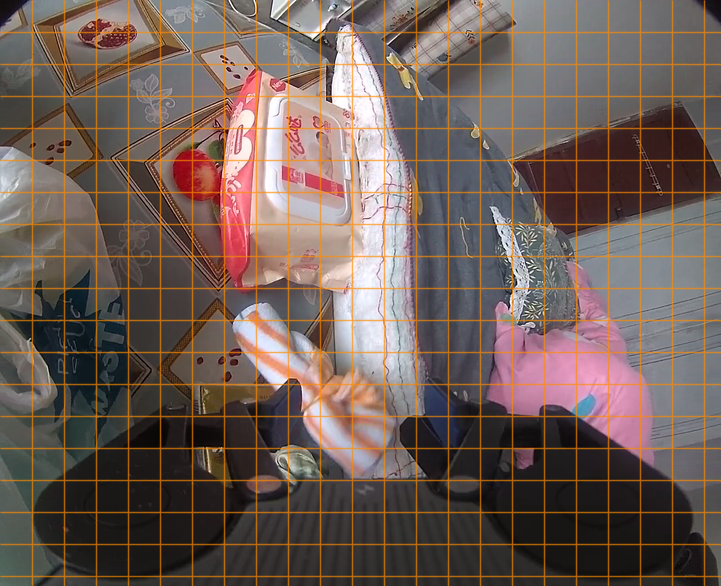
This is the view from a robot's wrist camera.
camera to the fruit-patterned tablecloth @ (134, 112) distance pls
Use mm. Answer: 177 mm
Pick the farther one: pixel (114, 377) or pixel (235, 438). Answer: Pixel (114, 377)
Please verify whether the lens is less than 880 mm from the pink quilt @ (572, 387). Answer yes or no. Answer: Yes
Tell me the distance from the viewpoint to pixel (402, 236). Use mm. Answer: 267 mm
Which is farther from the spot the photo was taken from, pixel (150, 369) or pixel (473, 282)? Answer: Pixel (473, 282)
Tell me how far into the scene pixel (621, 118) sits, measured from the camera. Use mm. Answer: 1704 mm
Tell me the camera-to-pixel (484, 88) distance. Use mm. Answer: 1680 mm
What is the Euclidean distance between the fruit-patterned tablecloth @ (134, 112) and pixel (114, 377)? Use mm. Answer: 192 mm
